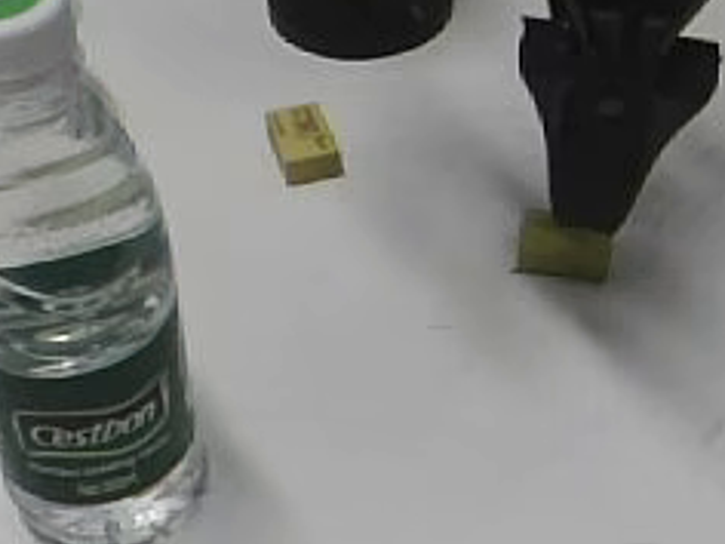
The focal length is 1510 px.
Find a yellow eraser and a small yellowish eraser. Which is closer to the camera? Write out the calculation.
Yellow eraser: pixel (557, 250), depth ≈ 50.8 cm
Small yellowish eraser: pixel (299, 127), depth ≈ 55.9 cm
Compare the depths: 50.8 < 55.9
Closer: yellow eraser
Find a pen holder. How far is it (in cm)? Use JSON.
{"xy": [345, 1], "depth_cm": 59.1}
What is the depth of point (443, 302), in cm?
50.6
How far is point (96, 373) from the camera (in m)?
0.387
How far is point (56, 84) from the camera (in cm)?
34.4
